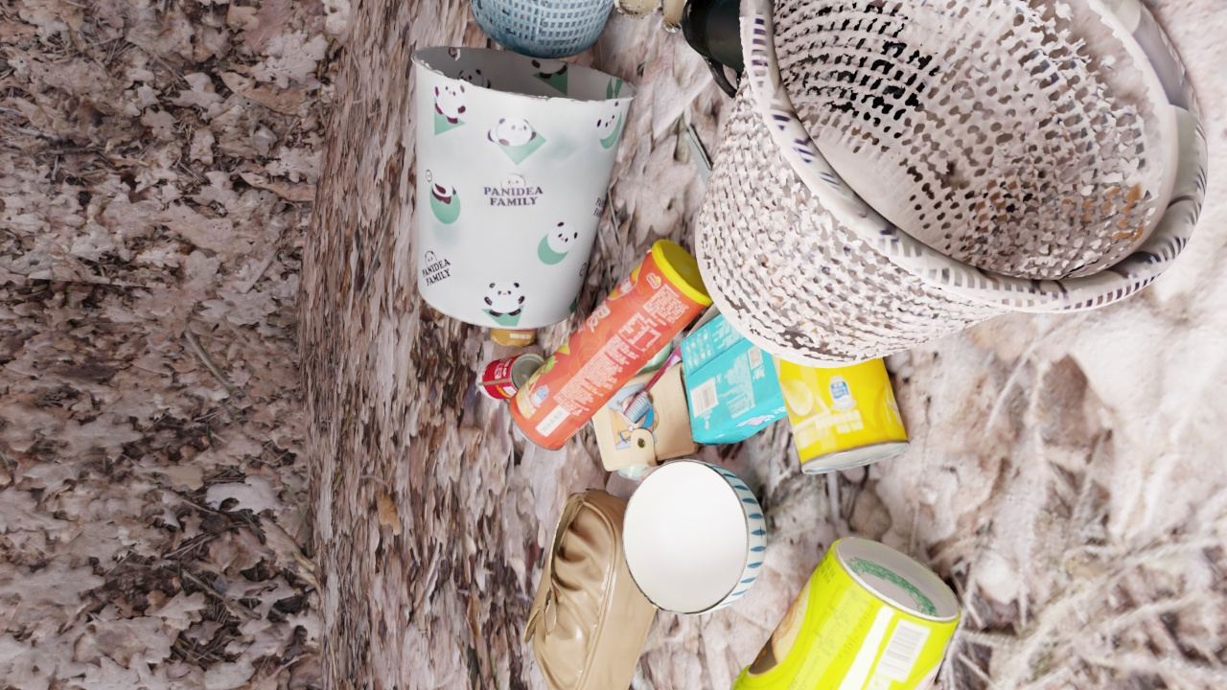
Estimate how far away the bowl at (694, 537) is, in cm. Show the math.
Edges: (691, 459), (691, 615)
True span parallel to the image plane ≈ 12.2 cm
Apparent span = 615 - 459 = 156 px
Focal length ≈ 880 px
Distance = focal length · true span / apparent span = 880 · 12.2 / 156 = 68.8 cm
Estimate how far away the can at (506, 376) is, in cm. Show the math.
Edges: (531, 353), (489, 397)
True span parallel to the image plane ≈ 7.8 cm
Apparent span = √((531 - 489)² + (397 - 353)²) = 61 px
Distance = focal length · true span / apparent span = 880 · 7.8 / 61 = 112.5 cm
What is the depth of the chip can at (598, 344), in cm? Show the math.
Edges: (522, 433), (695, 259)
True span parallel to the image plane ≈ 22.1 cm
Apparent span = √((695 - 522)² + (433 - 259)²) = 245 px
Distance = focal length · true span / apparent span = 880 · 22.1 / 245 = 79.4 cm
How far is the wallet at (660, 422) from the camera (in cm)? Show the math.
Edges: (595, 435), (688, 411)
True span parallel to the image plane ≈ 8.9 cm
Apparent span = √((688 - 595)² + (435 - 411)²) = 96 px
Distance = focal length · true span / apparent span = 880 · 8.9 / 96 = 81.6 cm
